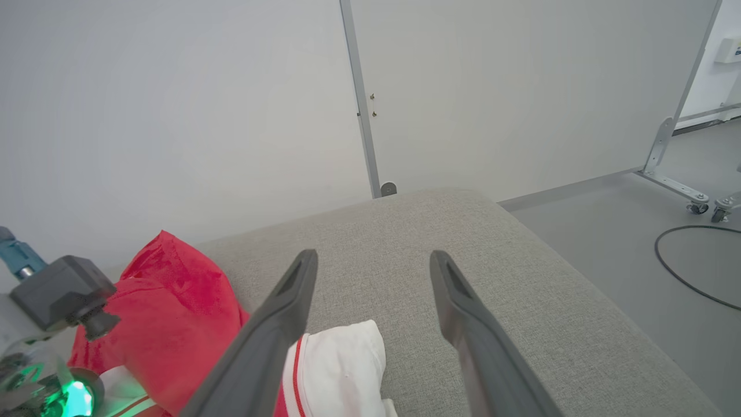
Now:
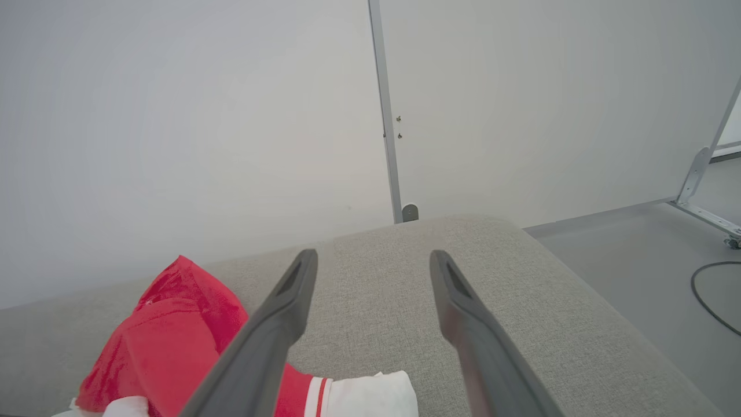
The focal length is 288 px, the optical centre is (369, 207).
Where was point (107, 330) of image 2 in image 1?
hidden
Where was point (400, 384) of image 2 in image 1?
[368, 329]
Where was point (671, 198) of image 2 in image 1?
[638, 168]
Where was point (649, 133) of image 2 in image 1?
[615, 105]
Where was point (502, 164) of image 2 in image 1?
[475, 140]
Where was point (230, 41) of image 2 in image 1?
[198, 22]
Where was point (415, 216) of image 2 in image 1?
[394, 192]
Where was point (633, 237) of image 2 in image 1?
[602, 206]
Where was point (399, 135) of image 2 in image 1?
[374, 113]
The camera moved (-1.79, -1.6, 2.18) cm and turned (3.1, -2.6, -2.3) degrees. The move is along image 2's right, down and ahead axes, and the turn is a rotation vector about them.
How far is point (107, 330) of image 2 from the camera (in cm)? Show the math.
Match in image 1: hidden, so can't triangulate
Depth: about 34.7 cm
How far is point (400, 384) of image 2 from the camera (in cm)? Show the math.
Match in image 1: (368, 329)
Lens distortion: small
With the camera's turn undone = (368, 329) rotated by (-3.1, 2.6, 2.3) degrees = (376, 348)
Shift in y = 348 - 384 = -36 px
Pixels from centre = 348 - 207 = 141 px
Depth = (focal length * move down - pixels from centre * move ahead) / shift = (288 * (-1.6) - 141 * 2.18) / (-36) = (-460.8 - 307.38) / (-36) = -768.18 / (-36) = 21.3 cm
